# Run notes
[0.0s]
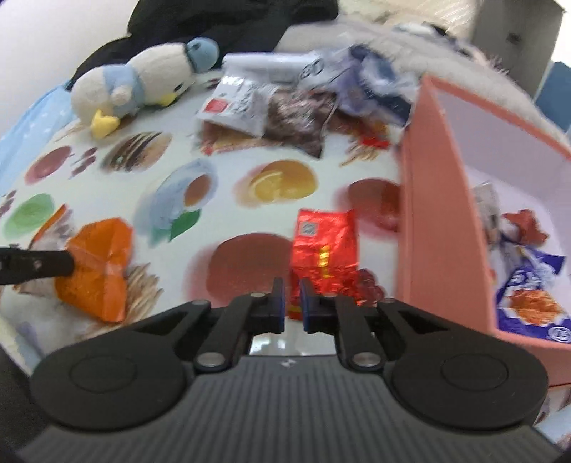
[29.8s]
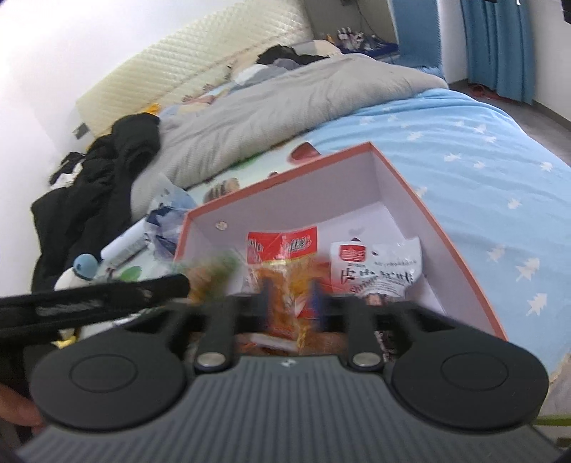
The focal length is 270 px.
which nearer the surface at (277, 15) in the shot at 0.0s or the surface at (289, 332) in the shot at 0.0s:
surface at (289, 332) in the shot at 0.0s
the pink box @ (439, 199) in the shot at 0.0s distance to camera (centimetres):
16.3
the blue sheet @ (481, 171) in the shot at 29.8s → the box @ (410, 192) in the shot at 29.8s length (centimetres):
25.7
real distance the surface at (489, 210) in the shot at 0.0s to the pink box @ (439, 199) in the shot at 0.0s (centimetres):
11.4
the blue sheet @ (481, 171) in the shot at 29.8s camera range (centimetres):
38.4
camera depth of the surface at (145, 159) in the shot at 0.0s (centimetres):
30.6
